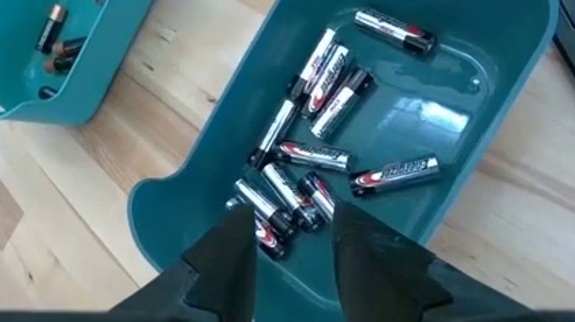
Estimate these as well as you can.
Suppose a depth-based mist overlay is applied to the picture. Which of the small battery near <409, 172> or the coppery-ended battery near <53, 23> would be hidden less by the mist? the small battery
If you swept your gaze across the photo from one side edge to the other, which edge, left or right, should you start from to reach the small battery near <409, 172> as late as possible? left
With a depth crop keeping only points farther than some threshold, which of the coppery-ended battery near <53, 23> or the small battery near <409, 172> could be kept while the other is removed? the coppery-ended battery
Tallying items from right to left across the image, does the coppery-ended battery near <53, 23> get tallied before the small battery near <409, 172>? no
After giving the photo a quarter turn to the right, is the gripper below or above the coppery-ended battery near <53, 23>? below
